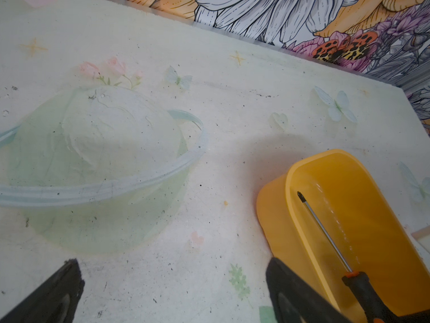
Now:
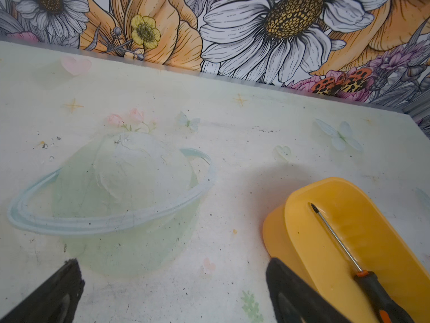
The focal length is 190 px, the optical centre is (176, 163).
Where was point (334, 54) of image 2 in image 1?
[344, 11]
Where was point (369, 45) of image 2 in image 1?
[382, 3]
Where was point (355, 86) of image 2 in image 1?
[357, 53]
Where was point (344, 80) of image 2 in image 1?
[347, 45]
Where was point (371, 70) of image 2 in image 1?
[376, 34]
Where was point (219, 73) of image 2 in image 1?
[216, 25]
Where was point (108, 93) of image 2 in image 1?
[80, 36]
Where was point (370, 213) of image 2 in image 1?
[364, 186]
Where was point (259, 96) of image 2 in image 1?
[258, 56]
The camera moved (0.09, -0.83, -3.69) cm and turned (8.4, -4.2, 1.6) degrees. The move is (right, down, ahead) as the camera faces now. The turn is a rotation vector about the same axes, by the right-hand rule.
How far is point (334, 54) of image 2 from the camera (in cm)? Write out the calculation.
Match in image 1: (344, 11)
Lens distortion: small, but non-square pixels can throw off triangulation
Depth ≈ 44.5 cm
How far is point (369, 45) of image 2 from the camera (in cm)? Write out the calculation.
Match in image 1: (382, 3)
Lens distortion: small, but non-square pixels can throw off triangulation
Depth ≈ 43.3 cm
